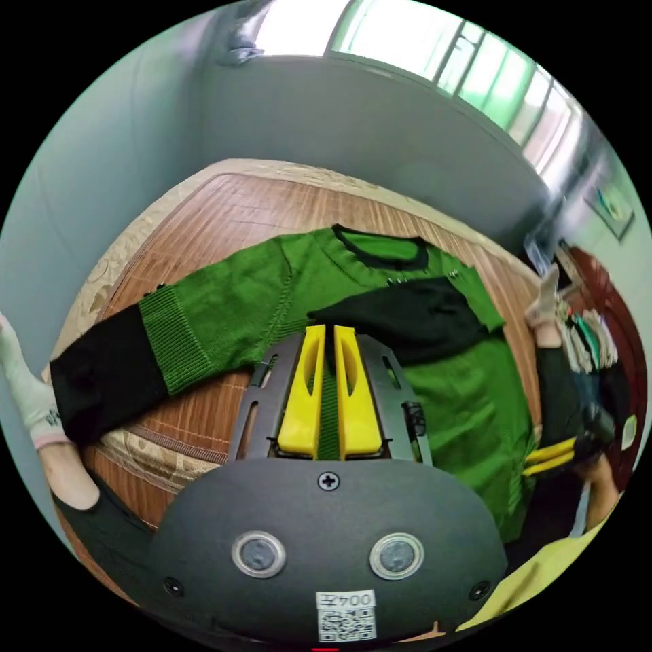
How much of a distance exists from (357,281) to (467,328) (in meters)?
0.25

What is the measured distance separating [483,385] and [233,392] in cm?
41.3

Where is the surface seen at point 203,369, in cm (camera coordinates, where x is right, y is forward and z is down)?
(-14.6, 19.3, 4.5)

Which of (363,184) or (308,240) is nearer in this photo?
(308,240)

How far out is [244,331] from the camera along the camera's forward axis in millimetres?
236

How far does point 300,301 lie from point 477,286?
0.46 meters

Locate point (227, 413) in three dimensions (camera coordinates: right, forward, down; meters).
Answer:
(-0.118, 0.192, 0.096)

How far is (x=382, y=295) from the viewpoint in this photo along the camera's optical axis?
0.31 meters

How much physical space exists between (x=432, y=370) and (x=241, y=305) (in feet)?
0.99

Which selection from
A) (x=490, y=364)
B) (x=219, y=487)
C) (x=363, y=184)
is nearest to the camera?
(x=219, y=487)

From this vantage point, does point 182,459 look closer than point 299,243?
Yes

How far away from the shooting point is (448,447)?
0.21m

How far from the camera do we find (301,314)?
0.27 m

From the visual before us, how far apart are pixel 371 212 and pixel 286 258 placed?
325mm

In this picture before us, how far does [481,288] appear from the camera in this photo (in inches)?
16.22

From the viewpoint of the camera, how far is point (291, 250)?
317 mm

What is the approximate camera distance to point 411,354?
0.896ft

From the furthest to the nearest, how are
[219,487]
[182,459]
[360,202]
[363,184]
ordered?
[363,184]
[360,202]
[182,459]
[219,487]

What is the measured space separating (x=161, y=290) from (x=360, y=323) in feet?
1.01

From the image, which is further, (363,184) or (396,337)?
(363,184)

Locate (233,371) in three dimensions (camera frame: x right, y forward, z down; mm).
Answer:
(-117, 216, 50)

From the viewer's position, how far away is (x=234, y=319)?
24.1 cm

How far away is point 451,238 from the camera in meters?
0.54
